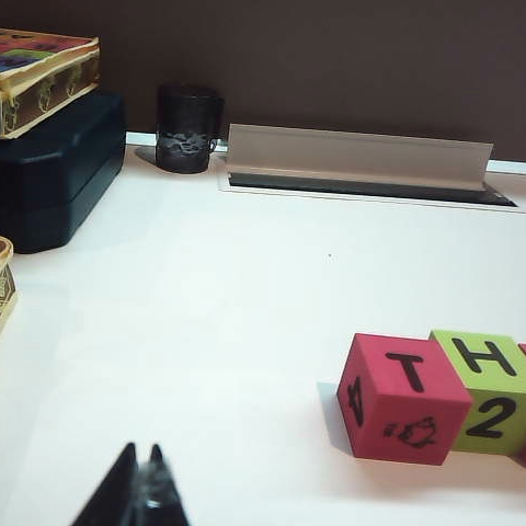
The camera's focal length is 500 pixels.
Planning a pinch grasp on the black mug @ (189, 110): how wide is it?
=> about 3.2 inches
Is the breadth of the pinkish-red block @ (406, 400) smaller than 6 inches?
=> yep
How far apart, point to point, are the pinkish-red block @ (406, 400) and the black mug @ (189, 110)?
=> about 18.2 inches
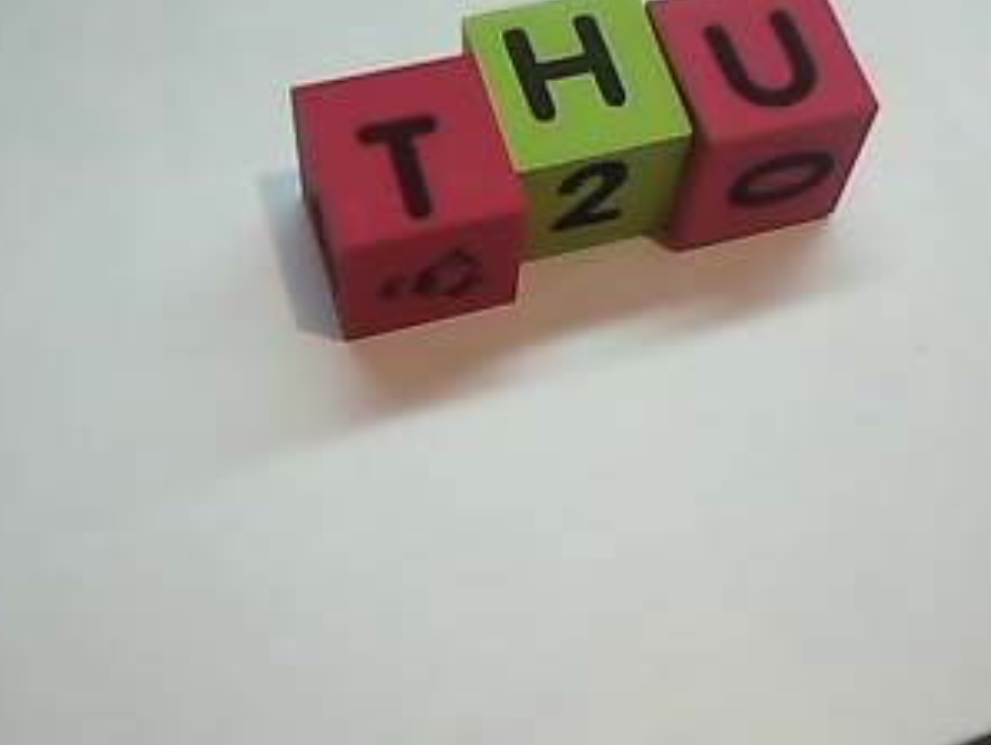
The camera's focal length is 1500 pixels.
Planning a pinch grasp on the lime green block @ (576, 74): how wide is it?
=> about 1.9 inches
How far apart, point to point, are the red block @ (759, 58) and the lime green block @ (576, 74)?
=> about 2.0 inches
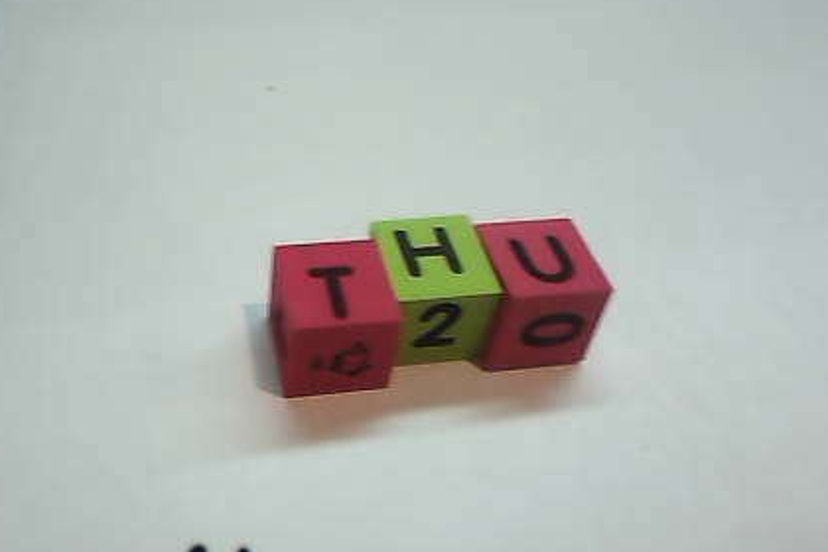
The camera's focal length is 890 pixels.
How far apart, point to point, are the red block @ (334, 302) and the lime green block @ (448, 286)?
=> about 2.1 inches
